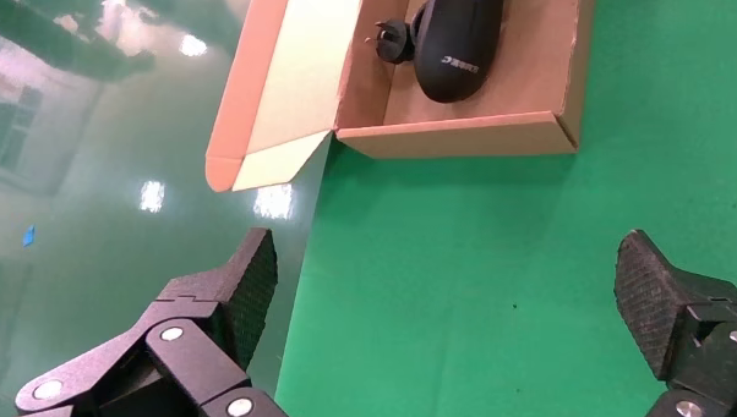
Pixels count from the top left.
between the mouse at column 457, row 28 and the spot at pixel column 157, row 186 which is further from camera The spot at pixel column 157, row 186.
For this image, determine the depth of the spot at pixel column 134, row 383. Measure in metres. 0.103 m.
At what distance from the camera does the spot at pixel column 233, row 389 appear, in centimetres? 9.3 cm.
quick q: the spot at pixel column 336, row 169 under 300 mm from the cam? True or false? False.
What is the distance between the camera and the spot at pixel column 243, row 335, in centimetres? 13.0 cm.
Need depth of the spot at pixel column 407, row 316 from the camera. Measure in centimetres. 40.3 cm.
